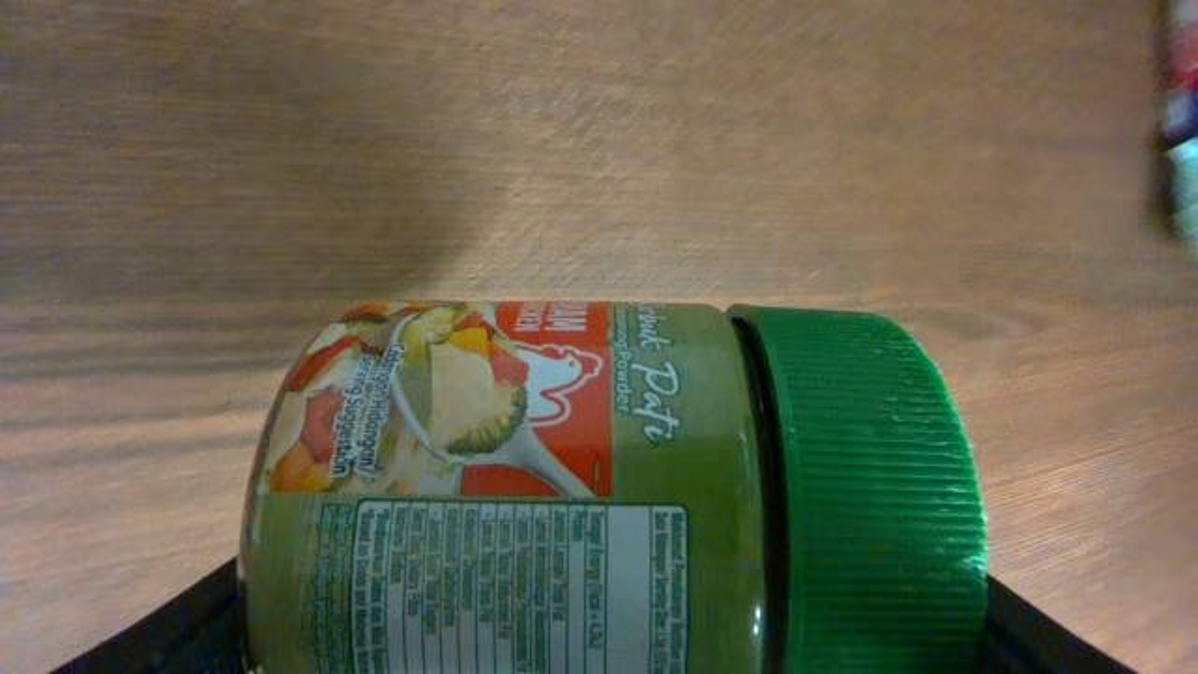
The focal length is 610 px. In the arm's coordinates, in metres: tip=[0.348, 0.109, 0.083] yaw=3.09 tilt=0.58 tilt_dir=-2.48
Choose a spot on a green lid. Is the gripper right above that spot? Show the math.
Green lid: pixel (884, 513)
Spot straight below the gripper: (592, 558)
Gap right in the image ≈ 0.018 m
Gap up in the image ≈ 0.017 m
Image right, in the arm's axes = (cos(yaw), sin(yaw)) = (cos(3.09), sin(3.09)) = (-0.999, 0.052)
Image up, in the arm's axes = (-sin(yaw), cos(yaw)) = (-0.052, -0.999)
Move = gap right × image right + gap up × image up = 0.018 × (-0.999, 0.052) + 0.017 × (-0.052, -0.999) = (-0.019, -0.016) m
Target = tip + move = (0.348, 0.109) + (-0.019, -0.016) = (0.329, 0.093) m
Length of the move = √((-0.019)² + (-0.016)²) = 0.025 m
Lined up (within 0.02 m)? 0.025 ≥ 0.02, so no
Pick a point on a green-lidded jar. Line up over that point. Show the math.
Green-lidded jar: pixel (592, 487)
Spot straight below the gripper: (592, 558)
Gap right in the image ≈ -0.012 m
Gap up in the image ≈ 0.020 m
Image right, in the arm's axes = (cos(yaw), sin(yaw)) = (cos(3.09), sin(3.09)) = (-0.999, 0.052)
Image up, in the arm's axes = (-sin(yaw), cos(yaw)) = (-0.052, -0.999)
Move = gap right × image right + gap up × image up = -0.012 × (-0.999, 0.052) + 0.020 × (-0.052, -0.999) = (0.011, -0.021) m
Target = tip + move = (0.348, 0.109) + (0.011, -0.021) = (0.359, 0.088) m
Length of the move = √(0.011² + (-0.021)²) = 0.024 m
Already lined up (within 0.02 m)? 0.024 ≥ 0.02, so no
